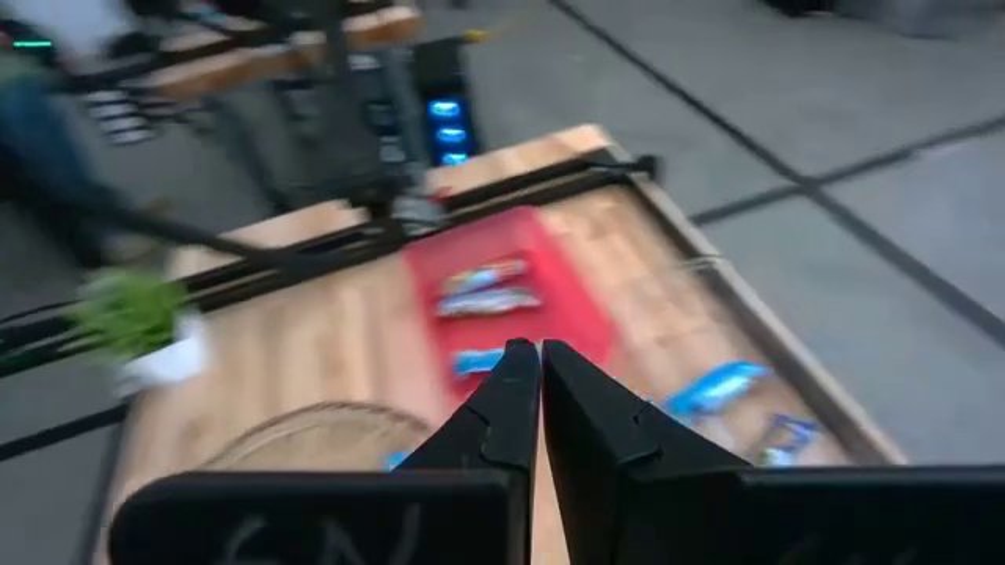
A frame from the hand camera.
Measured end to end, the potted plant at pixel (131, 314) is approximately 157 millimeters.
The distance between the lens and the potted plant at pixel (131, 314) is 566 millimeters.
